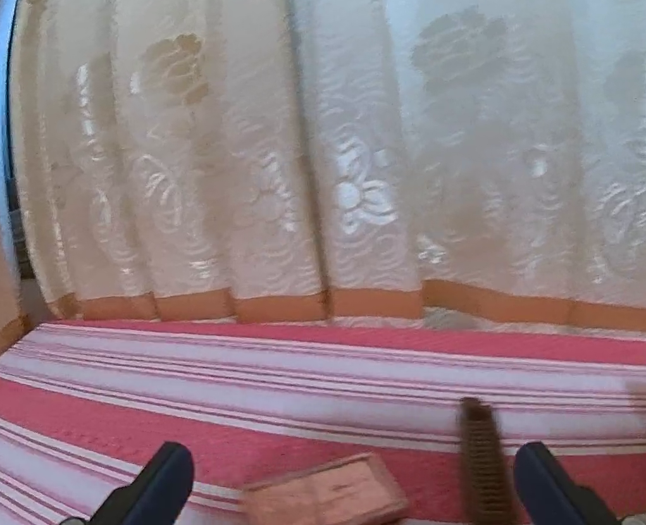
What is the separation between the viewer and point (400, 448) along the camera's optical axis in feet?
0.695

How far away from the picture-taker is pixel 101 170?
13.74 inches

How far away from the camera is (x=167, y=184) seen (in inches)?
13.92

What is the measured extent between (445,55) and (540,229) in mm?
178

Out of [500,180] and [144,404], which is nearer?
[144,404]

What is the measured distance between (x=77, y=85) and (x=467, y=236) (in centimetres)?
42.6

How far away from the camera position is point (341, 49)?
26.9 centimetres

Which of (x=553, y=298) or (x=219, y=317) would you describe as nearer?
(x=553, y=298)

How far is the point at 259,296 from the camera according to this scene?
373 mm

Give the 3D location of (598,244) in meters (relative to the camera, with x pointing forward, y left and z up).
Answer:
(0.311, -0.267, 0.030)

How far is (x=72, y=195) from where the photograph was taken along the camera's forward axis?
0.362 meters

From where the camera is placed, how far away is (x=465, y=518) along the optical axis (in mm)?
156

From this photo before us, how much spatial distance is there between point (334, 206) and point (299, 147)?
5.8cm

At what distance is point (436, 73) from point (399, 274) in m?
0.190

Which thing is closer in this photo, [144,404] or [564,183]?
[144,404]

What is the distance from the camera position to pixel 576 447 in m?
0.191

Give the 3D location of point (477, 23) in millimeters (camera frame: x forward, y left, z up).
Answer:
(270, -124, 215)
